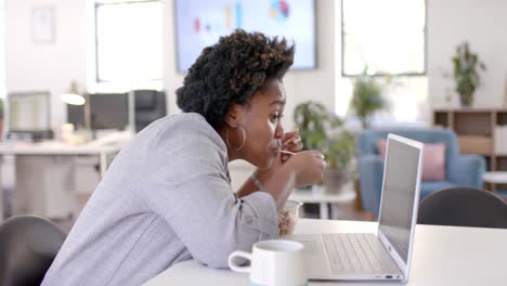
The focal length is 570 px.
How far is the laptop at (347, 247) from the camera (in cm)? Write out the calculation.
Opposite edges: (389, 134), (390, 281)
Real span ~ 28.0 cm
Span in the image = sqrt((390 - 389)**2 + (281 - 134)**2) = 147 px
Depth = focal length * real span / span in the image = 570 * 28.0 / 147 = 108.6 cm
